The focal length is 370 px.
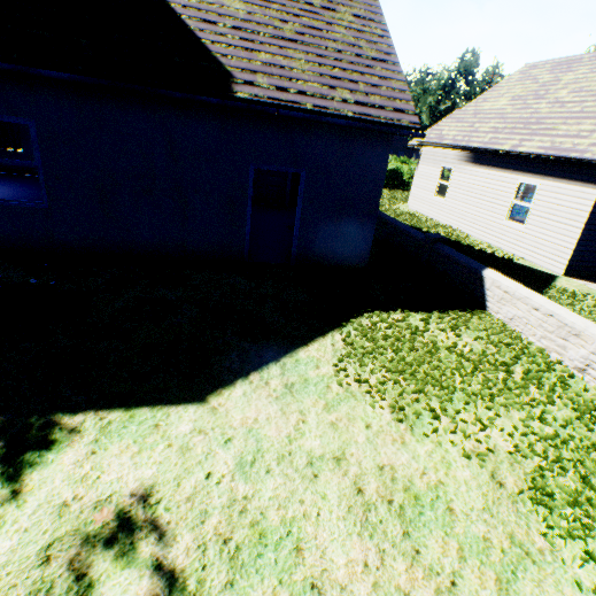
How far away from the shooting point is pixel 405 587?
2.72m

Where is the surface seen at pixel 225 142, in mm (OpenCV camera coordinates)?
(-1477, -3201, 7719)

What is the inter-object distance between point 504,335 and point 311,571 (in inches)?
225

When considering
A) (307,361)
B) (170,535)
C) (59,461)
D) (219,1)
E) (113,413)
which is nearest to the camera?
(170,535)

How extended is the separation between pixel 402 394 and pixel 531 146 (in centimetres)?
1226

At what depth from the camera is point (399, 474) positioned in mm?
3667

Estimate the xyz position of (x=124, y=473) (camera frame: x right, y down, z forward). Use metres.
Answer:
(-1.56, 1.59, 3.39)

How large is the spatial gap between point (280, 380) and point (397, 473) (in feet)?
6.09

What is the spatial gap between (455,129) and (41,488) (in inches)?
782

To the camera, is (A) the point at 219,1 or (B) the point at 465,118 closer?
(A) the point at 219,1

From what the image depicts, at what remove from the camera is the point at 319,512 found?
10.6 feet

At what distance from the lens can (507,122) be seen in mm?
14976

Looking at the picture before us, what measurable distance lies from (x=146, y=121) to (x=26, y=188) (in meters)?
8.57

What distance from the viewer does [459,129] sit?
17154mm

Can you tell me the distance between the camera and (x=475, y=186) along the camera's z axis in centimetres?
1518

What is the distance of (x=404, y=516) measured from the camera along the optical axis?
3258 mm

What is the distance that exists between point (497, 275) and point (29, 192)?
14366mm

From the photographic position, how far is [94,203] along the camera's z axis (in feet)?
25.2

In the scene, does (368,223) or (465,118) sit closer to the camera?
(368,223)

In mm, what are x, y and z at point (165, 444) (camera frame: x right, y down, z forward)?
(-1310, 1472, 3730)

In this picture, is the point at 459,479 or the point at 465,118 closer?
the point at 459,479

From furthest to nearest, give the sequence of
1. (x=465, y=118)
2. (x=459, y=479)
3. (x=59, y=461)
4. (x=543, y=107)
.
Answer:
1. (x=465, y=118)
2. (x=543, y=107)
3. (x=459, y=479)
4. (x=59, y=461)

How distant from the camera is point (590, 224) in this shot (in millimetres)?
10738
